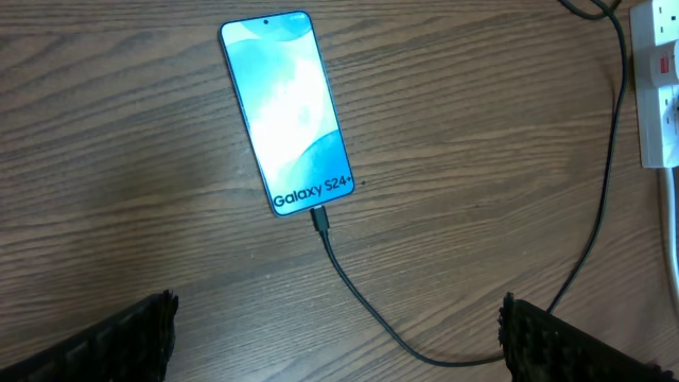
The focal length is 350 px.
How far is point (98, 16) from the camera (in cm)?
24.0
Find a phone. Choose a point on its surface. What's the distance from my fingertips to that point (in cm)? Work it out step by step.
Where the fingertips would meet: pixel (336, 313), depth: about 9.5 cm
Phone: pixel (272, 52), depth: about 27.3 cm
Forward = object depth - fingertip depth = 27.3 - 9.5 = 17.8 cm
Right of the fingertips: about -5.3 cm
Down from the fingertips: about -14.4 cm
Straight-line distance = sqrt(forward^2 + right^2 + down^2) = sqrt(17.8^2 + (-5.3)^2 + (-14.4)^2) = 23.5 cm
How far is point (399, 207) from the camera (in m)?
0.331
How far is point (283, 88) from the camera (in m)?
0.278
